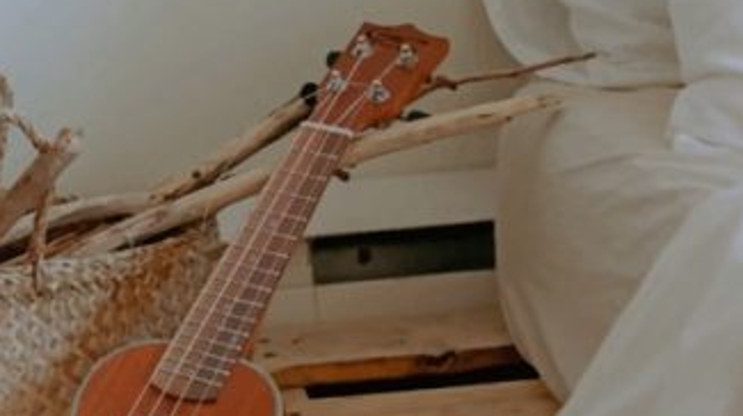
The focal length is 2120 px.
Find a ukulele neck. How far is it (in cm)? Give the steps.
Position in the image: (250, 268)
Edges: (179, 396), (332, 126)
Apparent size = sqrt((332 - 179)^2 + (396 - 126)^2) = 310 px
Actual size: about 21.5 cm
Depth = focal length * actual size / apparent size = 2120 * 21.5 / 310 = 147.0 cm
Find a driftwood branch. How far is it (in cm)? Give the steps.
Position in the image: (259, 179)
Edges: (72, 248), (552, 97)
Apparent size = sqrt((552 - 72)^2 + (248 - 97)^2) = 503 px
Actual size: about 36.1 cm
Depth = focal length * actual size / apparent size = 2120 * 36.1 / 503 = 152.2 cm
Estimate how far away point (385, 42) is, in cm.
156.0
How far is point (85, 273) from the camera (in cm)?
147.2
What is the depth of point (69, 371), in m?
1.485
